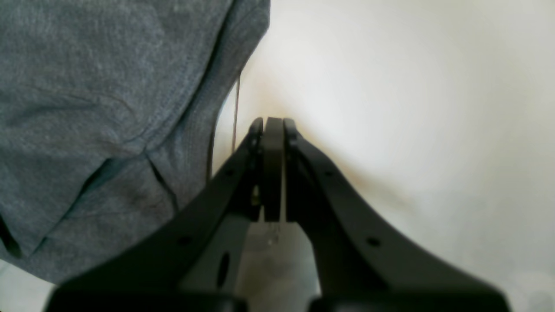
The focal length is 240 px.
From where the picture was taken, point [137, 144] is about 14 centimetres away.
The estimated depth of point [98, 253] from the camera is 15 centimetres.
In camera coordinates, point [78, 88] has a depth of 14 centimetres.
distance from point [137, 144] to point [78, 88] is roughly 5 centimetres
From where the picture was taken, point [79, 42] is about 13 centimetres away.
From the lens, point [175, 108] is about 14 centimetres away.
